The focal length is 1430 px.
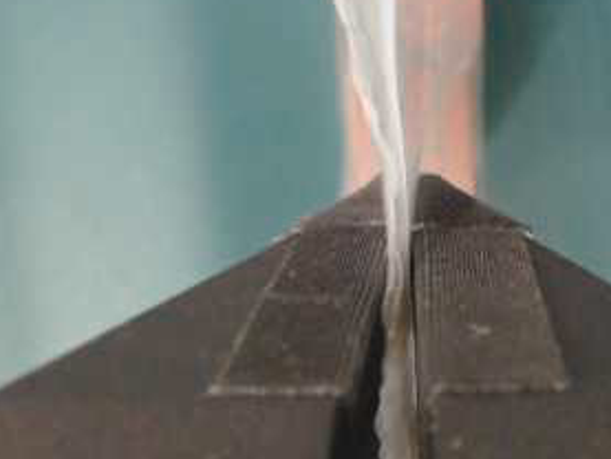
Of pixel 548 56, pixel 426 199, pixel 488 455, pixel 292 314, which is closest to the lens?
pixel 488 455

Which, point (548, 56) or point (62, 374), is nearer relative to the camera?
point (62, 374)

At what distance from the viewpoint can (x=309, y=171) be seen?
35.1cm

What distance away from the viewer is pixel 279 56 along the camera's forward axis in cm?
34.0

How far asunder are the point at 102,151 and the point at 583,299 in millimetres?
253

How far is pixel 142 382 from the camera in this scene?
0.096 meters

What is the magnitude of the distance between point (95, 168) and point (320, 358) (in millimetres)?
258

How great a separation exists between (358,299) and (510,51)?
0.233 m

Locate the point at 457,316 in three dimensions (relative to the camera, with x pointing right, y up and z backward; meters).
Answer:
(0.011, -0.007, -0.107)

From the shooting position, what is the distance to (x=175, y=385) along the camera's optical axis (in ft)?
0.312

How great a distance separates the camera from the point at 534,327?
4.04 inches

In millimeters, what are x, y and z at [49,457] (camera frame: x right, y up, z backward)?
(-15, -13, -85)

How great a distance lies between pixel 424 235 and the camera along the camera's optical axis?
131 mm

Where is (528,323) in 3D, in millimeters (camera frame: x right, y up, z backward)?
(16, -7, -104)

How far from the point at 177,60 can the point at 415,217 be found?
21.5 cm

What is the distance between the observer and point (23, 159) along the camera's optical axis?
35.3 centimetres

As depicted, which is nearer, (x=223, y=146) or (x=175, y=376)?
(x=175, y=376)

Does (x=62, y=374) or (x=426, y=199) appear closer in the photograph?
(x=62, y=374)

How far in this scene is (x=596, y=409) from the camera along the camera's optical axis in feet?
0.288

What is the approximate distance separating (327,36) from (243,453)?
260mm

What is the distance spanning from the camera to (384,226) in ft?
0.430

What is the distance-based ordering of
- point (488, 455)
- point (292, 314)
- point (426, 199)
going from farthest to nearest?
1. point (426, 199)
2. point (292, 314)
3. point (488, 455)
